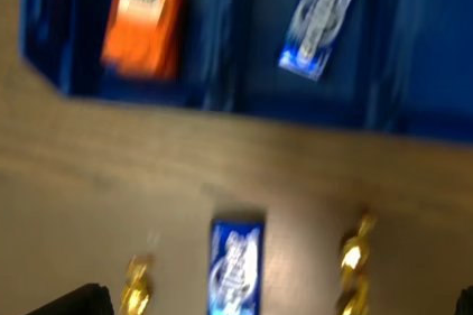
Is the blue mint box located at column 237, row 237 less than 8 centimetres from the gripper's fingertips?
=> No
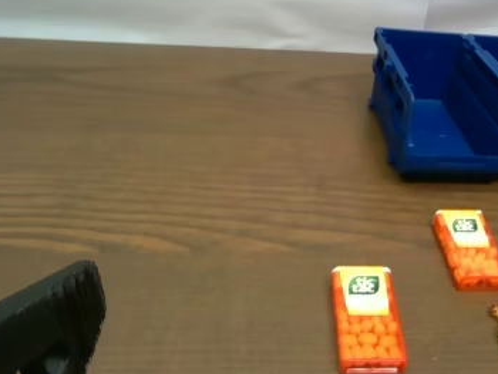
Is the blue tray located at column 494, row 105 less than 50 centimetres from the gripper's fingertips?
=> Yes
